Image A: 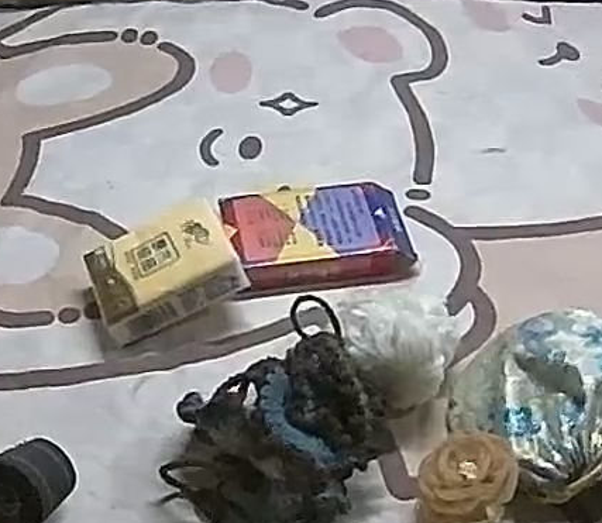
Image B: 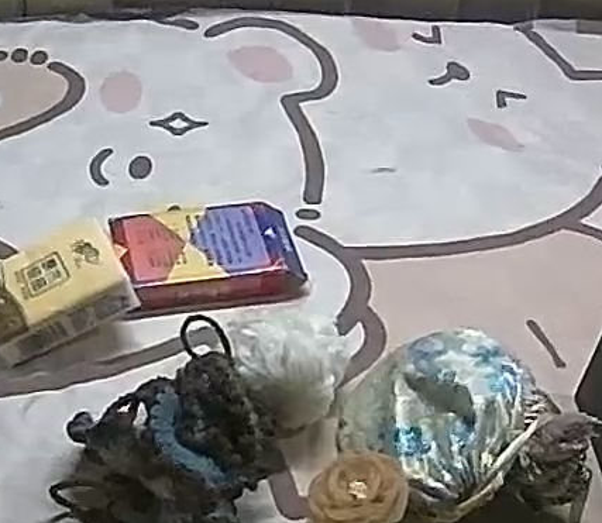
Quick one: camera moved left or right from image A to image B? Right
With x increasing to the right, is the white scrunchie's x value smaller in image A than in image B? No
